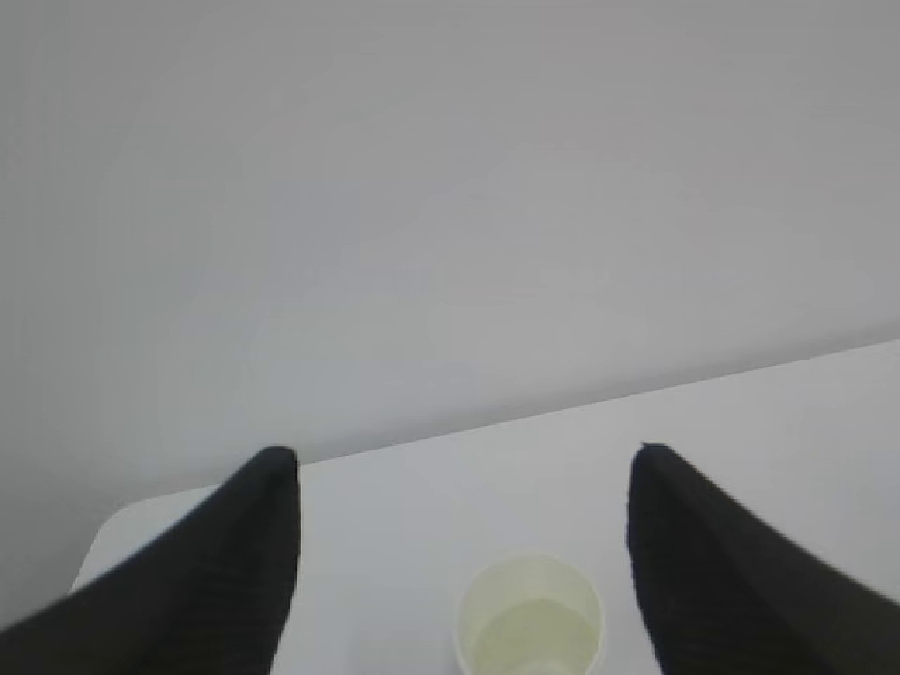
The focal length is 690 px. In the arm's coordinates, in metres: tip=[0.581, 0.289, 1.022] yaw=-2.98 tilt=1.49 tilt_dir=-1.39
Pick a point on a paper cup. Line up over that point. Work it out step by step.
Paper cup: at (530, 618)
Where the gripper would land: below the image
Error right in the image ≈ 0.007 m
Error up in the image ≈ 0.151 m
Image right, in the arm's axes = (cos(yaw), sin(yaw)) = (cos(-2.98), sin(-2.98)) = (-0.987, -0.161)
Image up, in the arm's axes = (-sin(yaw), cos(yaw)) = (0.161, -0.987)
Move = error right × image right + error up × image up = 0.007 × (-0.987, -0.161) + 0.151 × (0.161, -0.987) = (0.017, -0.150) m
New position = tip + move = (0.581, 0.289) + (0.017, -0.150) = (0.598, 0.139) m
Length of the move = √(0.017² + (-0.150)²) = 0.151 m
Lined up before moving (within 0.02 m)? 0.151 ≥ 0.02, so no
